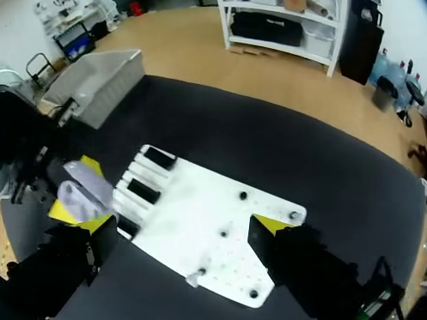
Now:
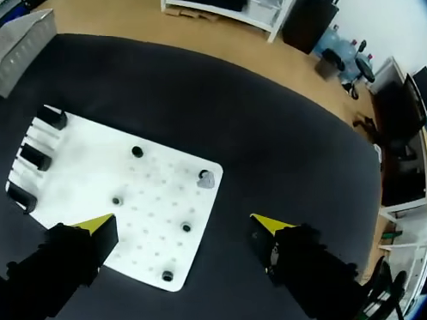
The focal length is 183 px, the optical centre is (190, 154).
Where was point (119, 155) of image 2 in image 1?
[227, 197]
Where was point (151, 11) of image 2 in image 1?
[217, 49]
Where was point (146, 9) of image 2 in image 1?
[211, 47]
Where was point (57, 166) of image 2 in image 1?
[164, 202]
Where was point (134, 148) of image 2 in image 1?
[241, 193]
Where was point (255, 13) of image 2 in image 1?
[313, 47]
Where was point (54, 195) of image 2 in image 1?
[160, 225]
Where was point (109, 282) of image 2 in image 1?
[201, 299]
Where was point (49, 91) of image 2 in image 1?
[148, 131]
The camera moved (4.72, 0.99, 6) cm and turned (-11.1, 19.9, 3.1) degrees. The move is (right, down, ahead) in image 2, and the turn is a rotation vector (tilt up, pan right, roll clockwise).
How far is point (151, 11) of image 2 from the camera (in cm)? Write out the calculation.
Match in image 1: (217, 49)
Lens distortion: too large to triangulate
Depth ≈ 143.7 cm
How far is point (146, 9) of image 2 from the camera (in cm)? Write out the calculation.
Match in image 1: (211, 47)
Lens distortion: too large to triangulate
Depth ≈ 144.5 cm
